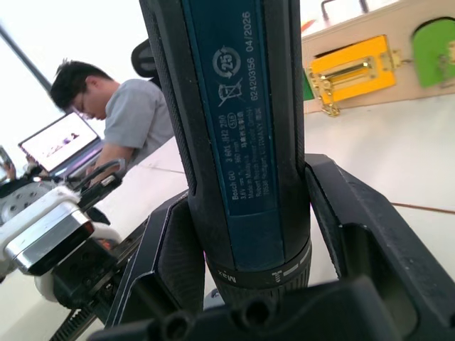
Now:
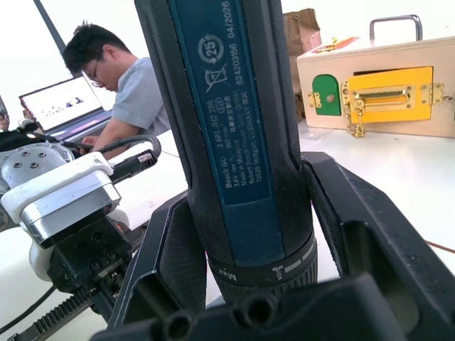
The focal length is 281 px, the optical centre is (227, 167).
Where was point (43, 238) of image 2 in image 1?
[27, 267]
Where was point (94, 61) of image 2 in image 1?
[80, 94]
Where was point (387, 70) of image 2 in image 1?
[345, 47]
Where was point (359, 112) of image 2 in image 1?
[328, 92]
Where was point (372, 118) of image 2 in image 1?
[343, 95]
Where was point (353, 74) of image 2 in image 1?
[315, 57]
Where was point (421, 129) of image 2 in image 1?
[391, 96]
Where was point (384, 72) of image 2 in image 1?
[342, 49]
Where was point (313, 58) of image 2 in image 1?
hidden
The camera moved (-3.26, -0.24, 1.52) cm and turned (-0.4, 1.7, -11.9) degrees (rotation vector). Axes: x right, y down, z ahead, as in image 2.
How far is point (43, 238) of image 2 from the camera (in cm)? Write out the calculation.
In image 1: (27, 267)
Lens distortion: small
Corrected for the turn = (27, 267) rotated by (0.4, -1.7, 11.9) degrees = (-2, 222)
Shift in x = -2 - 43 = -45 px
Pixels from centre = -2 - 227 = -229 px
Depth = (focal length · move right - pixels from centre · move ahead) / shift = (281 · (-3.26) - (-229) · 1.52) / (-45) = (-916.06 - (-348.08)) / (-45) = -567.98 / (-45) = 12.6 cm
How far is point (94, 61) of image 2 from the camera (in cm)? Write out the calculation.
In image 1: (80, 94)
Lens distortion: small
Corrected for the turn = (80, 94) rotated by (0.4, -1.7, 11.9) degrees = (88, 61)
Shift in x = 88 - 94 = -6 px, too small to triangulate
Depth ≈ 99.7 cm
